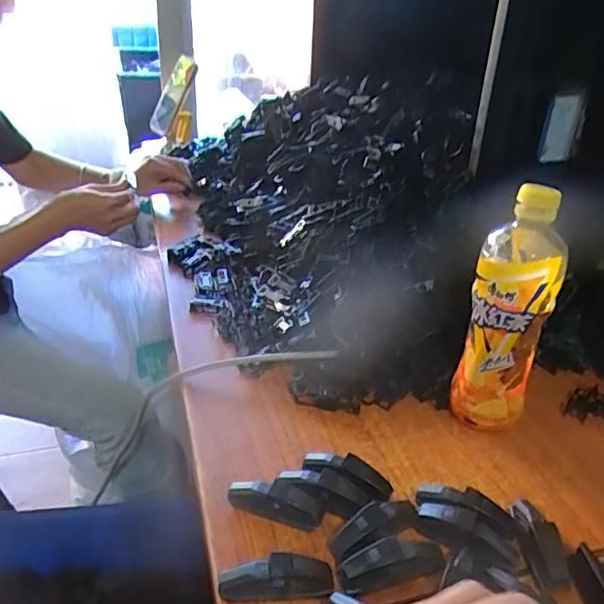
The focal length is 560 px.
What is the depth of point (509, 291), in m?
0.45
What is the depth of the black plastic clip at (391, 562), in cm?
37.2
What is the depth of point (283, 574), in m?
0.35
